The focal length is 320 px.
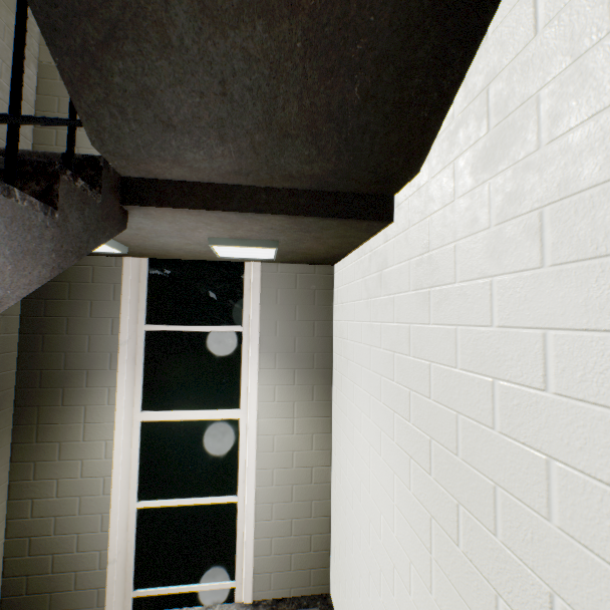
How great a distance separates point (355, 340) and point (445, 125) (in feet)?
5.40

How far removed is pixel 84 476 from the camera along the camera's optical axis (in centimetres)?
306

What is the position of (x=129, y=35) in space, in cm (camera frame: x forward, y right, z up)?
(107, -59, 91)

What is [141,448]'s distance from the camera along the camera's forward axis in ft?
10.9

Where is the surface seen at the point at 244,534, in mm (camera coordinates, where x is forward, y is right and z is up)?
(3300, -612, -2318)

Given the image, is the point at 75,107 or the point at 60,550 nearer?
the point at 75,107

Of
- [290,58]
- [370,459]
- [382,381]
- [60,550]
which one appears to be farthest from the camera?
[60,550]

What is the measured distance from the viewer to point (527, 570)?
2.99ft

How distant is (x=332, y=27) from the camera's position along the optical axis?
1073 millimetres

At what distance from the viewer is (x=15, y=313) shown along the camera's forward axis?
2.98 m

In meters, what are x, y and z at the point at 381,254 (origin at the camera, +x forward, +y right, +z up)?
(2.06, 0.50, 0.33)

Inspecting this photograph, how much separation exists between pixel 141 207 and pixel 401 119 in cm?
135

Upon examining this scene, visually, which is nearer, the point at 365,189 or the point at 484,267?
the point at 484,267

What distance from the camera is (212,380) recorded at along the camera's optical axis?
11.2 ft

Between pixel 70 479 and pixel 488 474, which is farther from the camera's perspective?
pixel 70 479

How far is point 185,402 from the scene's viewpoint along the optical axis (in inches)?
133

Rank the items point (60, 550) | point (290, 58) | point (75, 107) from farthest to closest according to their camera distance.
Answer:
point (60, 550) → point (75, 107) → point (290, 58)

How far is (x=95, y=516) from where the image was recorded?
3.06 metres

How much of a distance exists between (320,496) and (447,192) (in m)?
3.19

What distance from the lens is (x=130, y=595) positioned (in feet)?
10.6

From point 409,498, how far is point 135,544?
3.11m

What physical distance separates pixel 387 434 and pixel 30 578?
3.59 m

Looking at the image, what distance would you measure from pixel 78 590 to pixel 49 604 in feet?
0.84
